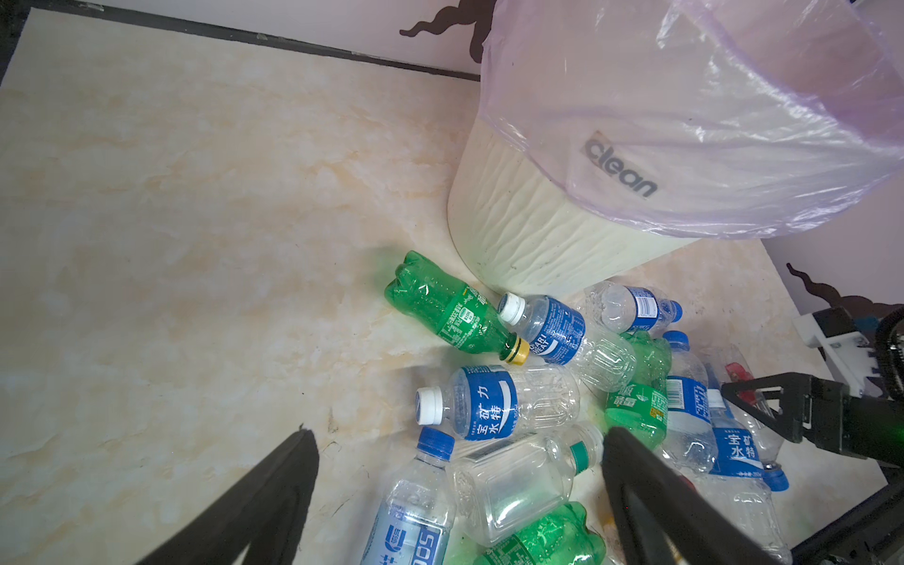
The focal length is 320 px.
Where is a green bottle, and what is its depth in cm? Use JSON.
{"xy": [425, 293], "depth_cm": 31.2}
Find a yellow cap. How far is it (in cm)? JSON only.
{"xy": [519, 354], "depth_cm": 33.1}
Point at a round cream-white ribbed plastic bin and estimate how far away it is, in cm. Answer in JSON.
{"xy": [532, 244], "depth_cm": 28.6}
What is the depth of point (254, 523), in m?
0.069
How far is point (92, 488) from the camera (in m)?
0.233
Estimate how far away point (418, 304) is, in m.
0.313
